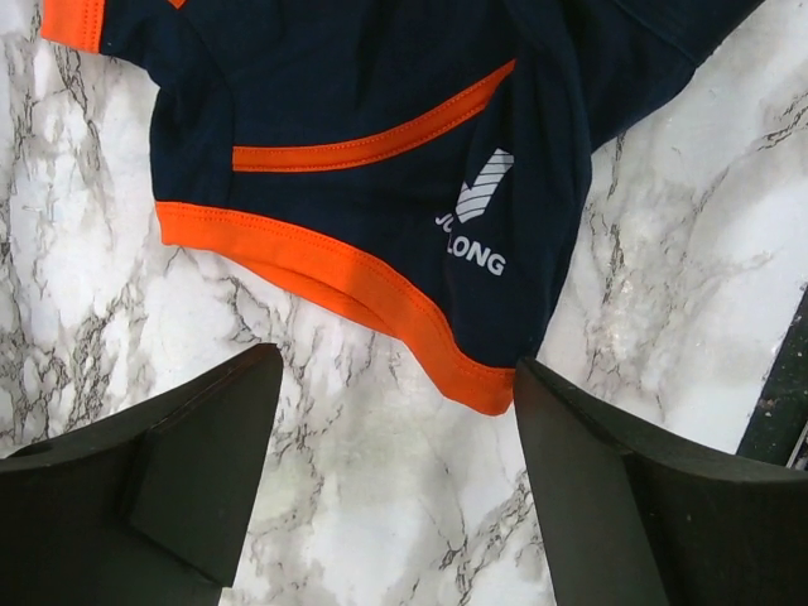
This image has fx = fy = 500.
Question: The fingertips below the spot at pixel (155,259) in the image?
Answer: Yes.

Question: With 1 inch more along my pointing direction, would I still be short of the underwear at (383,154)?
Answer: Yes.

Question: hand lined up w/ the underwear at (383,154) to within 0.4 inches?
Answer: No.

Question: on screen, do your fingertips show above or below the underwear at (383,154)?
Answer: Below.

